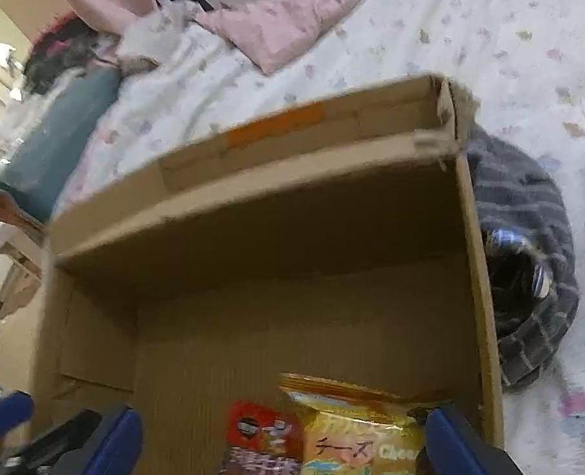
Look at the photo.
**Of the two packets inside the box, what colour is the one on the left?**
The packet on the left is red.

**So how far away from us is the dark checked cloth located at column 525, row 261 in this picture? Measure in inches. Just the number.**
7.3

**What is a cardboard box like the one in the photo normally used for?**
It is normally used for storing, packing or carrying things.

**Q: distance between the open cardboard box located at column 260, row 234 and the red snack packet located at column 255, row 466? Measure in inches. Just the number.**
5.8

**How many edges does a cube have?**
Twelve edges

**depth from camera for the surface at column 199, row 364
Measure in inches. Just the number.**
11.3

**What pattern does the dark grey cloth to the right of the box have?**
A grid of small squares

